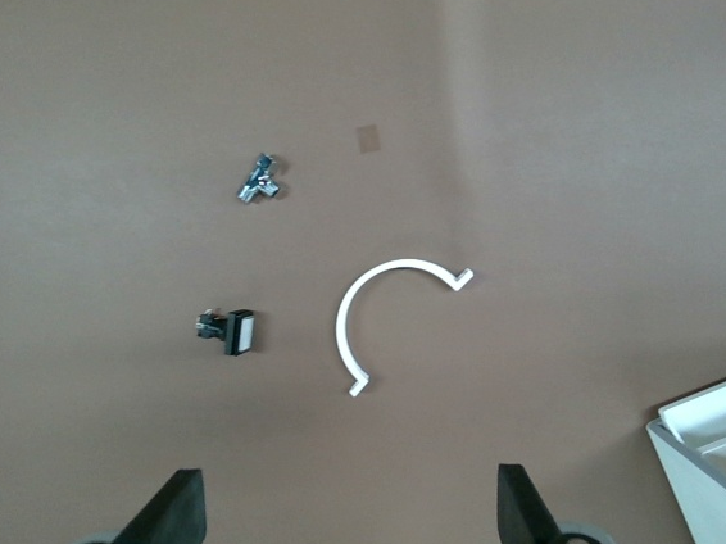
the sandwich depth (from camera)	no sandwich in view
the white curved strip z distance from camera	58 cm
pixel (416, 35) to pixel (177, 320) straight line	43 cm
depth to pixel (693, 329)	56 cm
